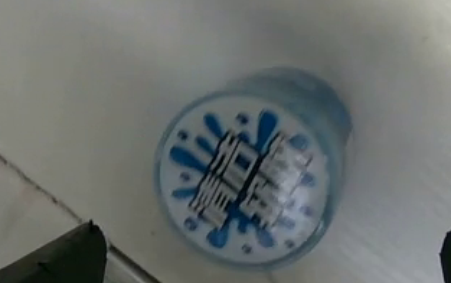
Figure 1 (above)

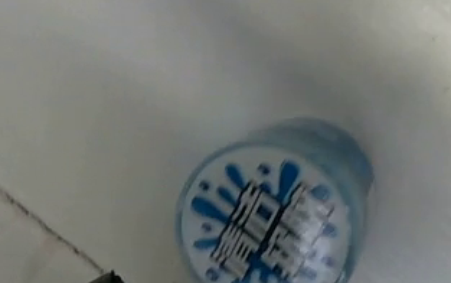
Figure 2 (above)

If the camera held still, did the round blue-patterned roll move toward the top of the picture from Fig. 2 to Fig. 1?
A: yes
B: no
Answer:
A
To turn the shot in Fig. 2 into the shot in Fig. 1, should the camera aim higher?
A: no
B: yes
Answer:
A
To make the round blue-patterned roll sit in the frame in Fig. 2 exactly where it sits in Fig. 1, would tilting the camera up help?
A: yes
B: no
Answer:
B
